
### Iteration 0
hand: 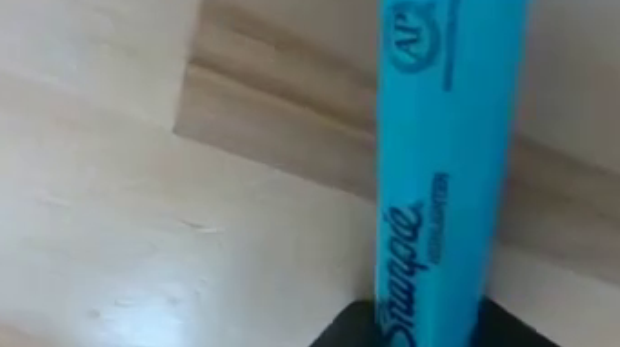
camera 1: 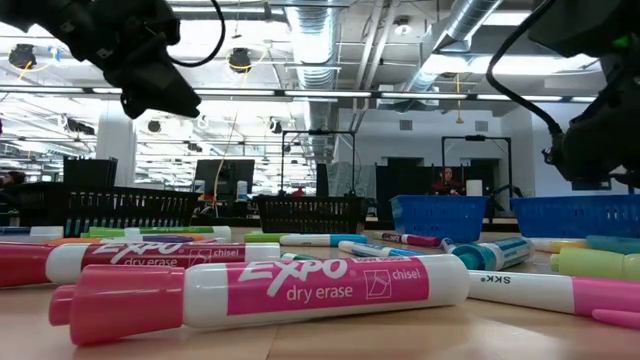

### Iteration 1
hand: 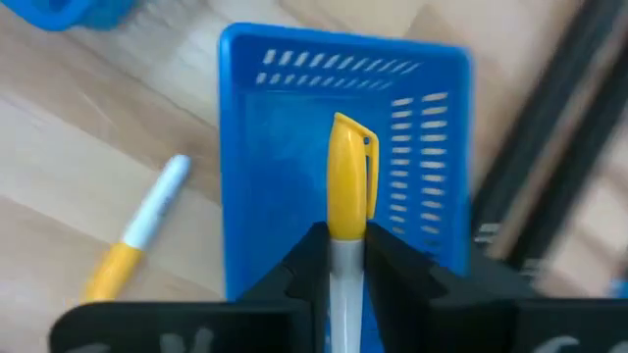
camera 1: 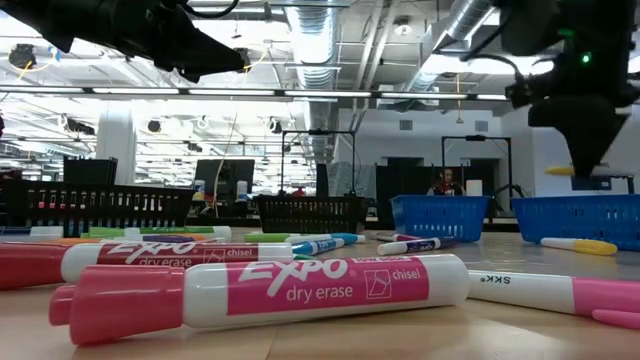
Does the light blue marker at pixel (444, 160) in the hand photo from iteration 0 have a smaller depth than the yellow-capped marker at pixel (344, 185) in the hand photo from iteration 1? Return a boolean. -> True
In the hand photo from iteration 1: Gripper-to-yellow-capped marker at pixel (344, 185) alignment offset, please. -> 0.1 inches left and 0.8 inches up.
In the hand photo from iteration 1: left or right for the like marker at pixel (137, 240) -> Left.
